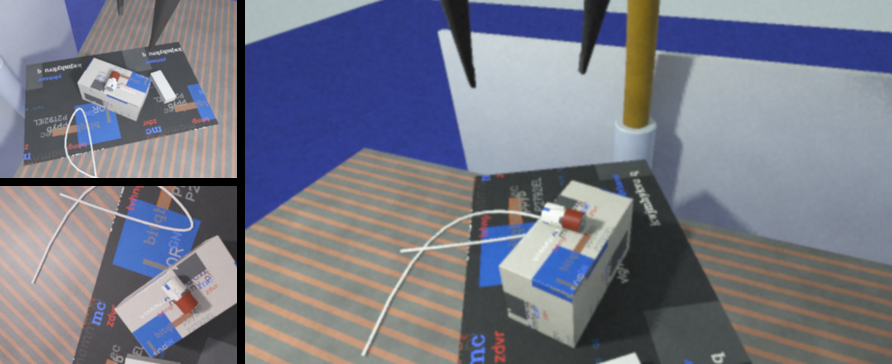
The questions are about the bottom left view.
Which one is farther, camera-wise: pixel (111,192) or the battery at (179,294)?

Pixel (111,192).

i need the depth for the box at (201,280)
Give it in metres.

0.342 metres.

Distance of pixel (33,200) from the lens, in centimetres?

48.2 centimetres.

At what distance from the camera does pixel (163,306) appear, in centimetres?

35.3 centimetres.

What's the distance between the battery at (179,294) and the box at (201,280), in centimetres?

4.5 centimetres.

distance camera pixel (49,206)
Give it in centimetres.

47.8 centimetres.

